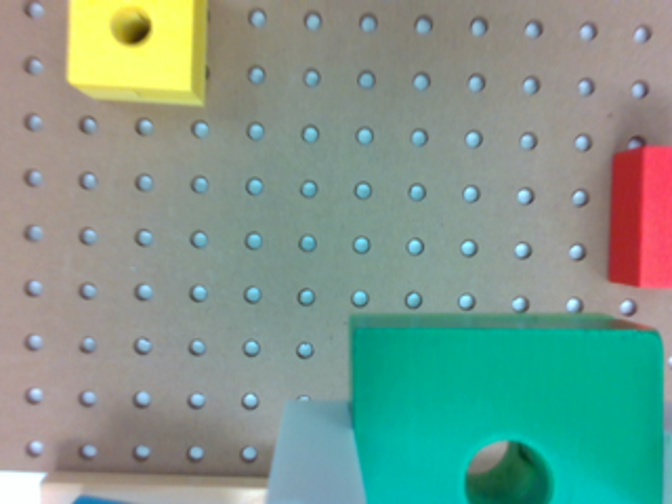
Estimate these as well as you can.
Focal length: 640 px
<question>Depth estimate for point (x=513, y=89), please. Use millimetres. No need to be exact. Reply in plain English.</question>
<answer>Maybe 300 millimetres.</answer>
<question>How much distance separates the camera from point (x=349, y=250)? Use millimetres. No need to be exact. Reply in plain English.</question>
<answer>Roughly 303 millimetres.</answer>
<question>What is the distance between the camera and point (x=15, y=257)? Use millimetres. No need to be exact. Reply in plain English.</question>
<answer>It's 301 millimetres away.</answer>
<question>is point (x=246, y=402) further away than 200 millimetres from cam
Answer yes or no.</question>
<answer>Yes.</answer>
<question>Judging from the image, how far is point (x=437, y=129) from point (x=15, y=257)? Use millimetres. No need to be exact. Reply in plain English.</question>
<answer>About 205 millimetres, straight-line.</answer>
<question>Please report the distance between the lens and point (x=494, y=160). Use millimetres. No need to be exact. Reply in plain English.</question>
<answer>301 millimetres or so.</answer>
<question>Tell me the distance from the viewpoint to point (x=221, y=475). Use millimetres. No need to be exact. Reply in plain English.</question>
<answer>It's 308 millimetres away.</answer>
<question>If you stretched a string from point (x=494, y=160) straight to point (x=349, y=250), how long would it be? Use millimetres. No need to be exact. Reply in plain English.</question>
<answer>The distance is about 80 millimetres.</answer>
